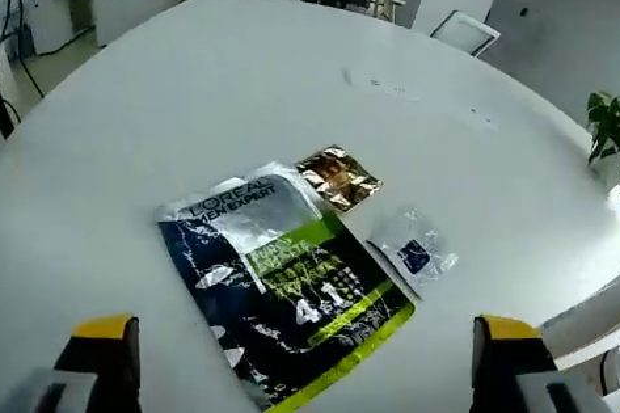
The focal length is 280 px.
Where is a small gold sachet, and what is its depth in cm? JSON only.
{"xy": [338, 176], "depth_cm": 23.8}
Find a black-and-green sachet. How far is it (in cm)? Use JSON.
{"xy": [282, 282], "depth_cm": 16.6}
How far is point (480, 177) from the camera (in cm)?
28.8
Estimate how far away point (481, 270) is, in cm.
20.0
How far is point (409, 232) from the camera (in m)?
0.212
